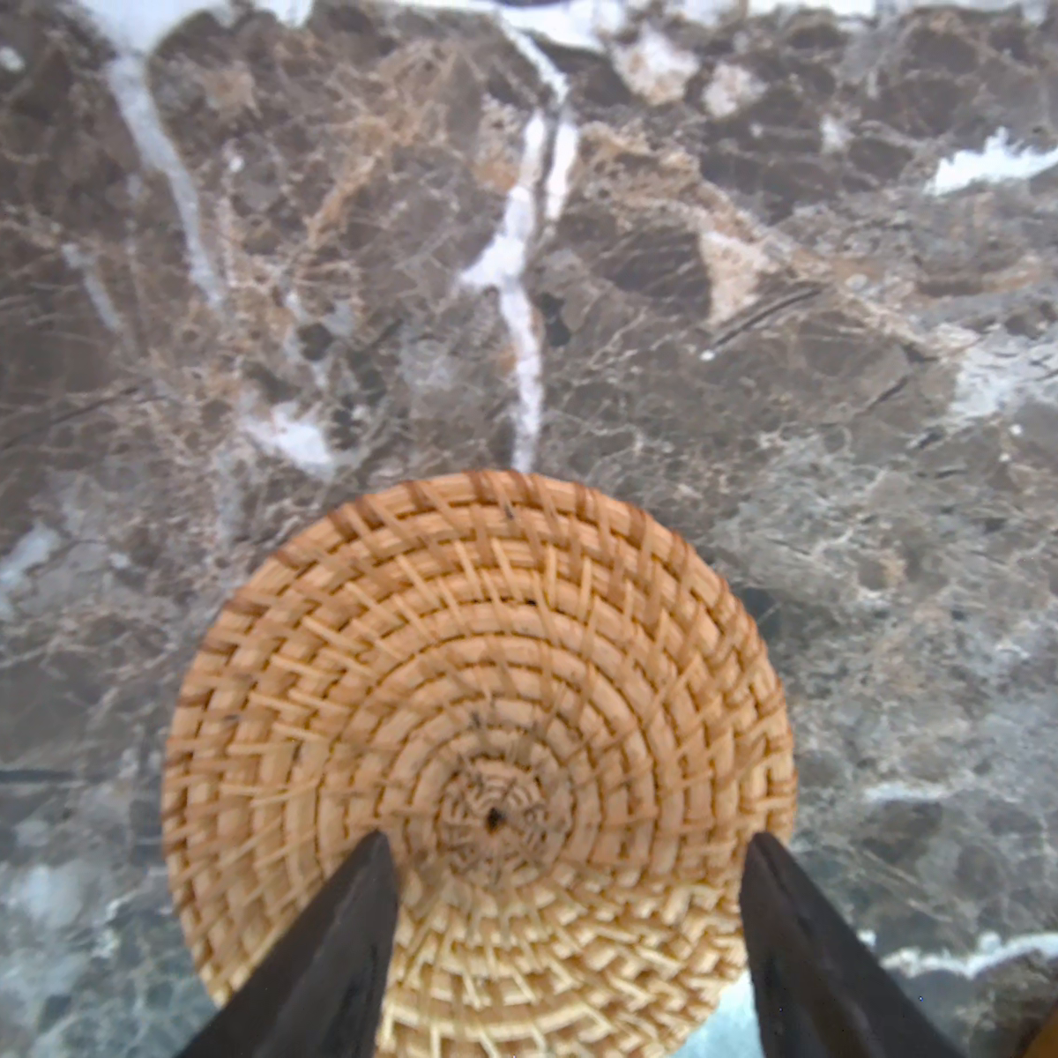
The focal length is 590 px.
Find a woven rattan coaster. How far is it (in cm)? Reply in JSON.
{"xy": [474, 697], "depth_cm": 9.8}
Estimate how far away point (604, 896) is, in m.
0.102
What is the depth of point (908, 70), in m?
0.108
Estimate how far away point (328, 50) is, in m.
0.096
